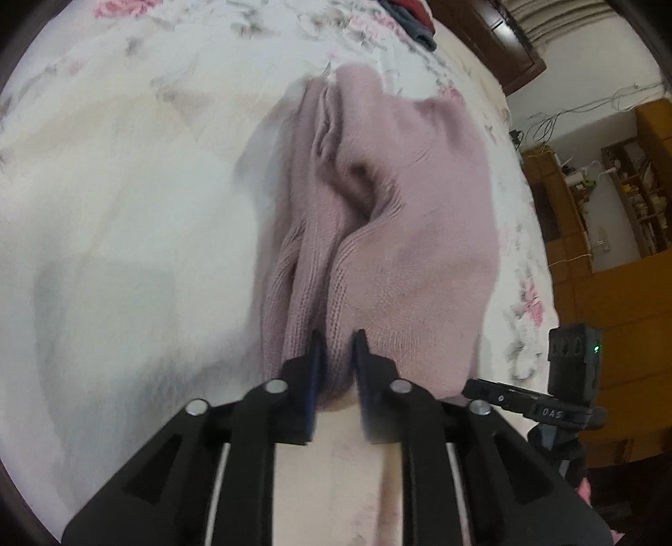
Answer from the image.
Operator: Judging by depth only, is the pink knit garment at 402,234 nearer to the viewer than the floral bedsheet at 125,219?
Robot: No
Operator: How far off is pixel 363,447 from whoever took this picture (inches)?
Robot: 5.4 inches
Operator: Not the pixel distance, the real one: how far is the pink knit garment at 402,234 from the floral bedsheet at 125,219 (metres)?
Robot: 0.145 metres
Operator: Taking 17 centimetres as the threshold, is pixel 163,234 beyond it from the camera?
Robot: No
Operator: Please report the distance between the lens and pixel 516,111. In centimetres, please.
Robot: 134.2 centimetres
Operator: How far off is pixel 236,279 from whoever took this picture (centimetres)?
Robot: 12.2 centimetres
